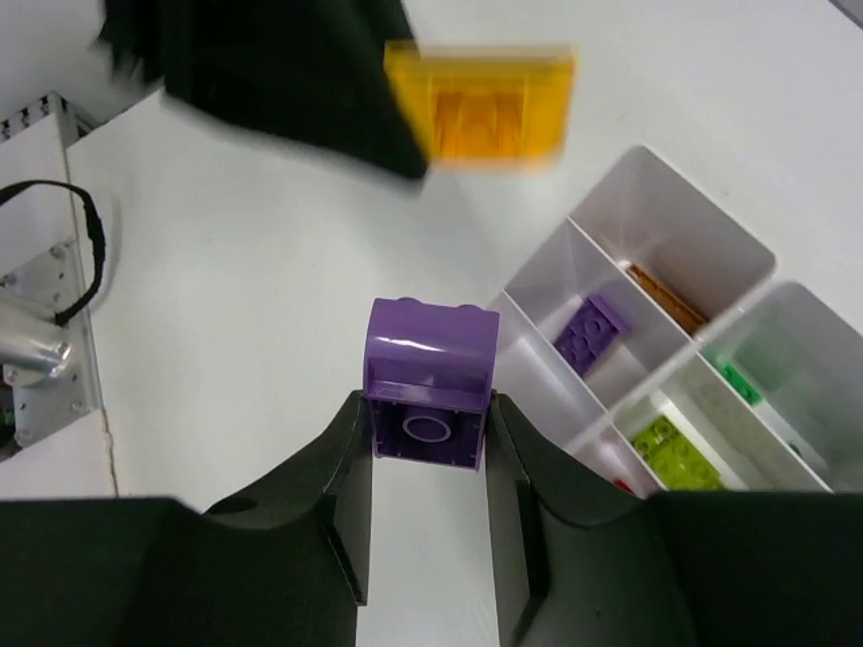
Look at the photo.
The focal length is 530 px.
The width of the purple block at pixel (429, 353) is 3.1 centimeters.
